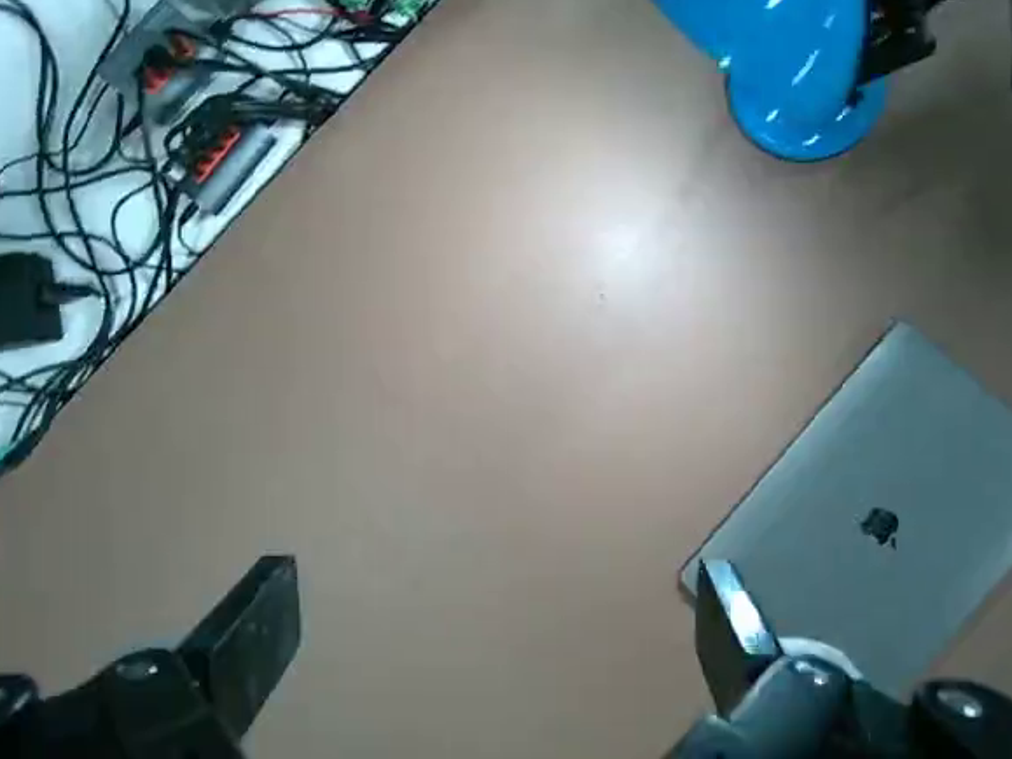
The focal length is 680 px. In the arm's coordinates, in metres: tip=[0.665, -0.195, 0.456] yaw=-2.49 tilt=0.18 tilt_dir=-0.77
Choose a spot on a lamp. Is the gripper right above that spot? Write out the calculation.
Lamp: pixel (797, 42)
Where the gripper would land: (550, 432)
Offset right in the picture ≈ 0.117 m
Offset up in the picture ≈ 0.195 m
Picture right, in the arm's axes = (cos(yaw), sin(yaw)) = (cos(-2.49), sin(-2.49)) = (-0.795, -0.606)
Picture up, in the arm's axes = (-sin(yaw), cos(yaw)) = (0.606, -0.795)
Move = offset right × picture right + offset up × picture up = 0.117 × (-0.795, -0.606) + 0.195 × (0.606, -0.795) = (0.025, -0.226) m
Target = tip + move = (0.665, -0.195) + (0.025, -0.226) = (0.690, -0.421) m
Length of the move = √(0.025² + (-0.226)²) = 0.227 m
Lined up (within 0.02 m)? 0.227 ≥ 0.02, so no
